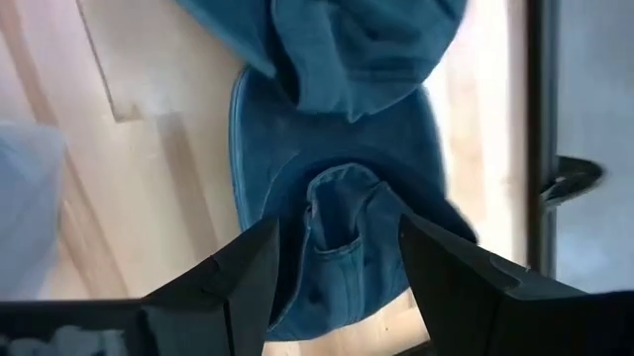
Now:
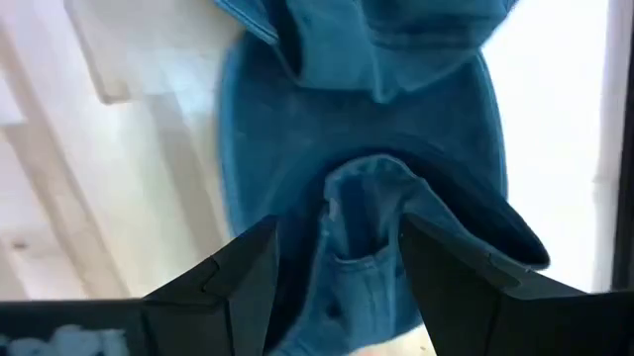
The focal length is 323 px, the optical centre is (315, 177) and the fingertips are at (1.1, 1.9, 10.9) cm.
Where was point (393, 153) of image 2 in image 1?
[361, 162]
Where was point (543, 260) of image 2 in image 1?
[474, 240]
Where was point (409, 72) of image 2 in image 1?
[372, 100]
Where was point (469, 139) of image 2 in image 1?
[416, 150]
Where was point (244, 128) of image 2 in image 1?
[244, 143]
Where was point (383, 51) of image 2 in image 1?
[355, 84]
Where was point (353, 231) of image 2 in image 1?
[328, 226]
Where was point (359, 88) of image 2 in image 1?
[337, 112]
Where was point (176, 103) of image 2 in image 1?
[181, 123]
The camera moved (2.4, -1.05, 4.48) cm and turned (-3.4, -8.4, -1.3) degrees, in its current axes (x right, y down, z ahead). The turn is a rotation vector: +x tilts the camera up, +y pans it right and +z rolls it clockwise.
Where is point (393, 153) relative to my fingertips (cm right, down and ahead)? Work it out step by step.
Same point in image 1: (361, 162)
Lens distortion: small, but the point shifts too little to triangulate reliably
Depth by eye ≈ 21.0 cm
Right of the camera = (x − centre x) × depth / focal length = (393 − 315) × 21.0 / 323 = 5.1 cm
Down from the camera = (y − centre y) × depth / focal length = (153 − 177) × 21.0 / 323 = -1.6 cm
Offset = (right, down, depth) − fingertips = (5.1, -1.6, 21.0) − (1.1, 1.9, 10.9) = (4.0, -3.5, 10.1) cm
Between the fingers? no
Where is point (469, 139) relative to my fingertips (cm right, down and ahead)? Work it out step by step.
Same point in image 1: (416, 150)
Lens distortion: small
Without the rotation = (416, 150) rotated by (3.4, 8.4, 1.3) degrees = (473, 131)
Parallax in y = 131 − 139 = -8 px, too small to triangulate
Depth by eye ≈ 19.6 cm
Right of the camera = (x − centre x) × depth / focal length = (469 − 315) × 19.6 / 323 = 9.3 cm
Down from the camera = (y − centre y) × depth / focal length = (139 − 177) × 19.6 / 323 = -2.3 cm
Offset = (right, down, depth) − fingertips = (9.3, -2.3, 19.6) − (1.1, 1.9, 10.9) = (8.2, -4.2, 8.7) cm
Between the fingers? no
